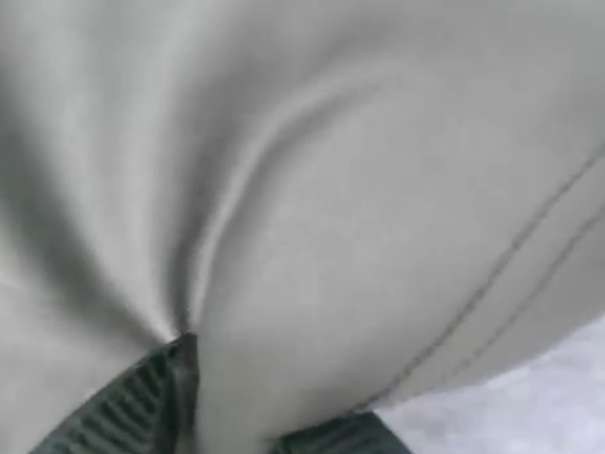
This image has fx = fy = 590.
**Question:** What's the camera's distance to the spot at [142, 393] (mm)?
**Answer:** About 127 millimeters.

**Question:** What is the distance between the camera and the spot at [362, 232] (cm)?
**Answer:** Depth: 14 centimeters.

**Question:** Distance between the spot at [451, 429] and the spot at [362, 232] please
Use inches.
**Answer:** Roughly 3 inches.

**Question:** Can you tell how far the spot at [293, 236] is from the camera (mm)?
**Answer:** Somewhere near 139 millimeters.

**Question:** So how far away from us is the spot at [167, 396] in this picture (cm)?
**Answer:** 13 centimeters, roughly.

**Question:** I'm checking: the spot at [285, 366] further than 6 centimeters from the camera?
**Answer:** yes

